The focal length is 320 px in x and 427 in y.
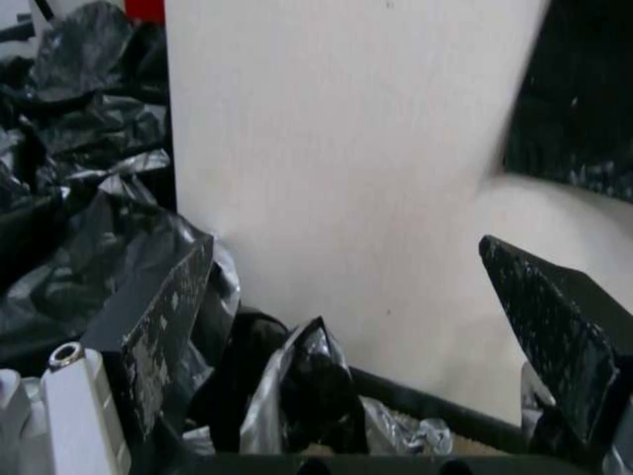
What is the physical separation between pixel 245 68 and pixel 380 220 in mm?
239

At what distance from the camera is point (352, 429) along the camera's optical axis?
0.475 m

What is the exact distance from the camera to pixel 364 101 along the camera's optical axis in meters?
0.400

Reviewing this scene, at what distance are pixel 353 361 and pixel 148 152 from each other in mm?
427

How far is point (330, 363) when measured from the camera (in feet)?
1.398

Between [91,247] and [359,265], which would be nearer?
[91,247]

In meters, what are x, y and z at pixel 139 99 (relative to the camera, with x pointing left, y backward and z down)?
(0.257, -0.462, -0.148)

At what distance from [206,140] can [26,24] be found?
1.688 feet

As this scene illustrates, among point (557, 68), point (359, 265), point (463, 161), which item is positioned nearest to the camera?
point (557, 68)

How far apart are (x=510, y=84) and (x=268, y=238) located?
361 mm

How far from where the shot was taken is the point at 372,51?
1.231 feet

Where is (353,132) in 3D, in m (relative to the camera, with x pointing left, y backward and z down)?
(-0.047, -0.419, -0.101)

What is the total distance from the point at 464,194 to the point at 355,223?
149mm

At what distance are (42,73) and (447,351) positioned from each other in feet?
2.298

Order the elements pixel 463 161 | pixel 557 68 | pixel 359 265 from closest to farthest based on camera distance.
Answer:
pixel 557 68 < pixel 463 161 < pixel 359 265

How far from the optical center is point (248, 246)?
535mm

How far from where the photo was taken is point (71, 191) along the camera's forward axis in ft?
1.211

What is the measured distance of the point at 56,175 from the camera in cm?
41.9

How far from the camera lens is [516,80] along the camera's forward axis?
0.355m

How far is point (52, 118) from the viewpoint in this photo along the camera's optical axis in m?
0.440

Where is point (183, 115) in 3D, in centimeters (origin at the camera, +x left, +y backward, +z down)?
(19.3, -46.3, -13.1)

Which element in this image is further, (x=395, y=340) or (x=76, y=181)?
(x=395, y=340)

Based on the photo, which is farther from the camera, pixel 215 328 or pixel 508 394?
pixel 508 394
